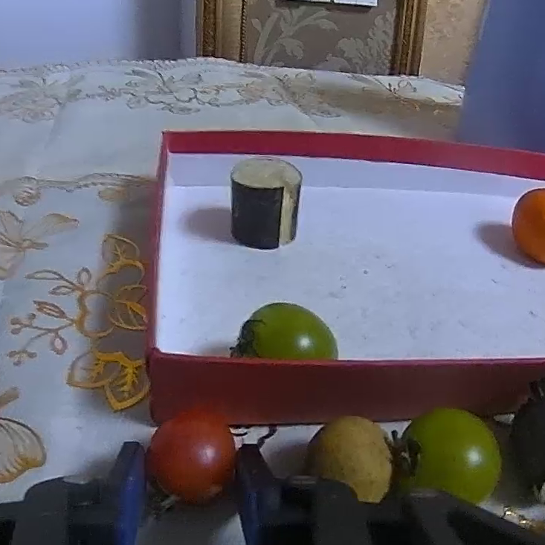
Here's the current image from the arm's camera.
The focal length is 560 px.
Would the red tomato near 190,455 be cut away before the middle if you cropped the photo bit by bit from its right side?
No.
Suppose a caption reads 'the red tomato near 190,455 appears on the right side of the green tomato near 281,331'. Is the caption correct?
No.
